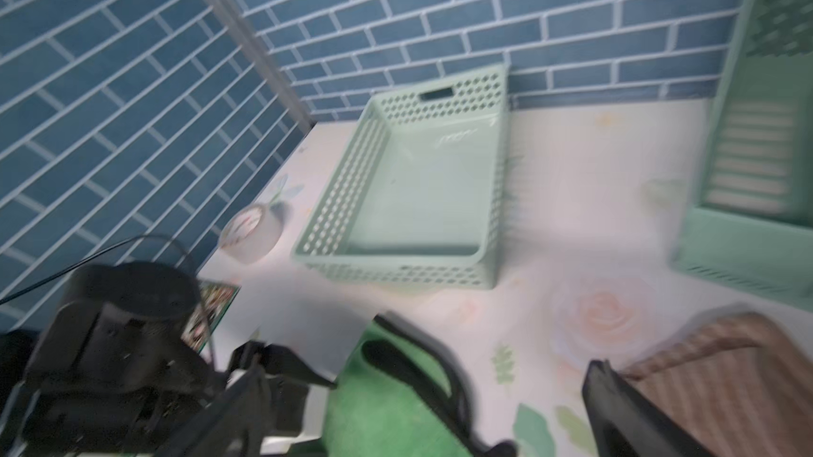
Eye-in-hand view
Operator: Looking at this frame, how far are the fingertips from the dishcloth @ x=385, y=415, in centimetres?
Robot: 28.7 cm.
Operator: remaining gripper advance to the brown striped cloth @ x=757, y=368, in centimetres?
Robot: 9.0 cm.
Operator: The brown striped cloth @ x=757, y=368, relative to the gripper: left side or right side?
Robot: Right.
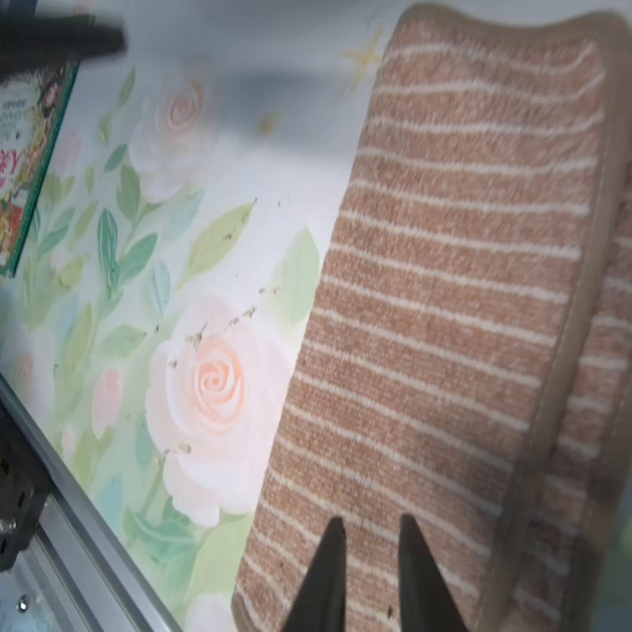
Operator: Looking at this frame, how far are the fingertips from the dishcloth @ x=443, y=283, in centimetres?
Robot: 9.0 cm.
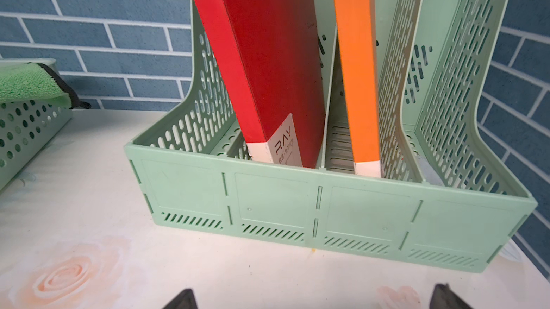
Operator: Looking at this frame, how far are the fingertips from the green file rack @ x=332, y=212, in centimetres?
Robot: 11.5 cm.
